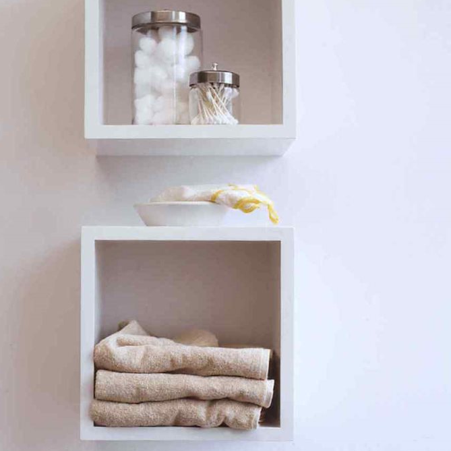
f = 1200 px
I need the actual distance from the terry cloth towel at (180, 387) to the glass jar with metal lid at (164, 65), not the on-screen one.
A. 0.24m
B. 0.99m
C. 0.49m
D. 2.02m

C

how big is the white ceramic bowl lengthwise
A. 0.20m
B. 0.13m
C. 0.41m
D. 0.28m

B

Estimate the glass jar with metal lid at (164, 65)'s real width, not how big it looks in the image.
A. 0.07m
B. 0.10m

B

